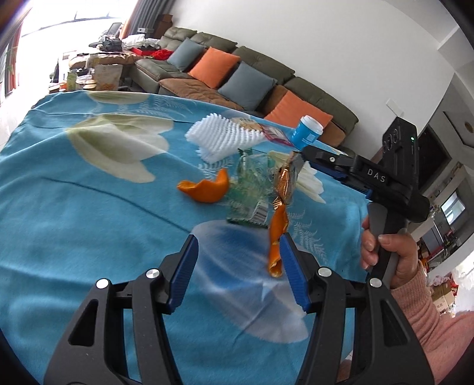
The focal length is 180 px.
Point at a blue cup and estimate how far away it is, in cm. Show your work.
Position in the image: (308, 130)
Edge pixels: (296, 126), (315, 141)
Size in the image = sqrt((315 - 296)**2 + (141 - 126)**2) = 24 px
True size ~ 5.6 cm
Distance from the camera = focal length * true size / size in the image = 180 * 5.6 / 24 = 42.0 cm
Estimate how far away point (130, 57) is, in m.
1.325
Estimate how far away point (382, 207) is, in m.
0.154
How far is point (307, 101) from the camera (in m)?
1.281
